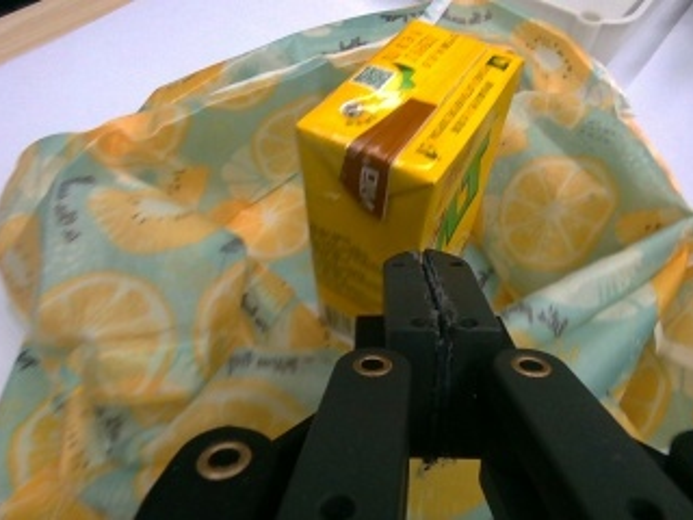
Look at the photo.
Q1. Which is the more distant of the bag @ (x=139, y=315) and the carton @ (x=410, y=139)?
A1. I'd go with the bag.

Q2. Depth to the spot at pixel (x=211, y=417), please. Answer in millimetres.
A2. Maybe 123 mm.

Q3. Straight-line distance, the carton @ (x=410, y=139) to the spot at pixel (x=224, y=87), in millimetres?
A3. Close to 116 mm.

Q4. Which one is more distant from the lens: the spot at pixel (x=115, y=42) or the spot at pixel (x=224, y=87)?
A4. That would be the spot at pixel (x=115, y=42).

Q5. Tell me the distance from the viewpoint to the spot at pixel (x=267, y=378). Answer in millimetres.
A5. Somewhere near 122 mm.

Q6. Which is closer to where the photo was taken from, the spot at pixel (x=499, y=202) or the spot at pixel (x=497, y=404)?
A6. The spot at pixel (x=497, y=404), by the look of it.

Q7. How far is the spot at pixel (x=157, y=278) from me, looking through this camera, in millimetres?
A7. Close to 151 mm.

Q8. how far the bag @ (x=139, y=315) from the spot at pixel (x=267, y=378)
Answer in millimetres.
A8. roughly 49 mm

